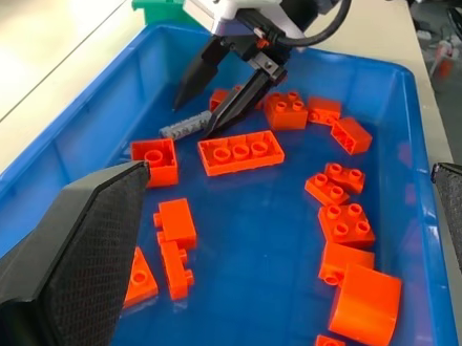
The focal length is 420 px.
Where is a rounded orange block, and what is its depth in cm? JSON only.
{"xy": [364, 312], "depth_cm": 20.8}
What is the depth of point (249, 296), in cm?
23.8
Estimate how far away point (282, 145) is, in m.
0.34
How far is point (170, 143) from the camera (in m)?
0.29
